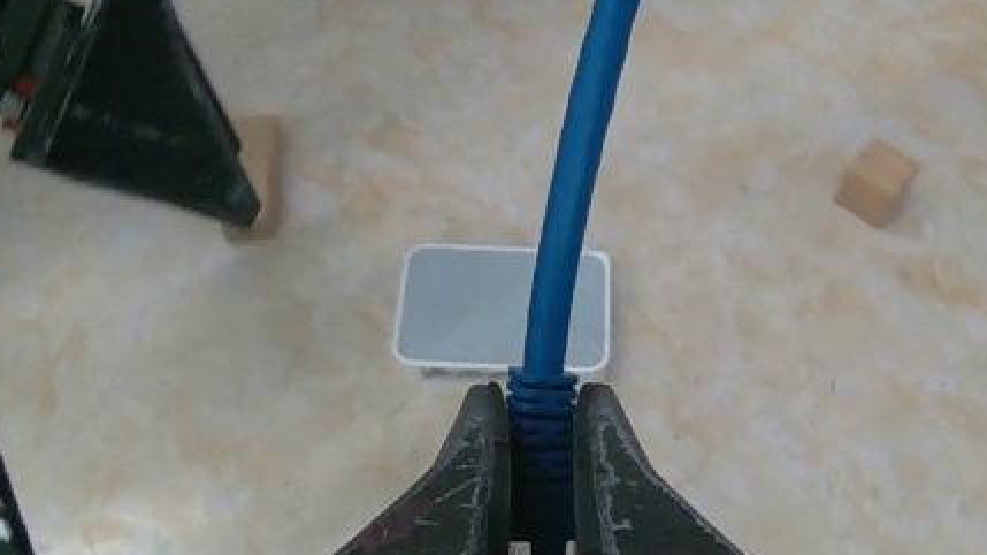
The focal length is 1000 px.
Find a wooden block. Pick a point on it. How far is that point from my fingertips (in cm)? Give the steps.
Where the fingertips would meet: pixel (553, 412), depth ≈ 14.9 cm
Wooden block: pixel (882, 173), depth ≈ 53.5 cm
Ahead = object depth − fingertip depth = 53.5 − 14.9 = 38.6 cm
Right of the fingertips ≈ 16.6 cm
Down from the fingertips ≈ -7.4 cm
Distance = √(ahead² + right² + down²) = √(38.6² + 16.6² + (-7.4)²) = 42.7 cm
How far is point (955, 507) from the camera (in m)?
0.465
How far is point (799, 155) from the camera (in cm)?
57.8
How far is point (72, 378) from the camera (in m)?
0.480
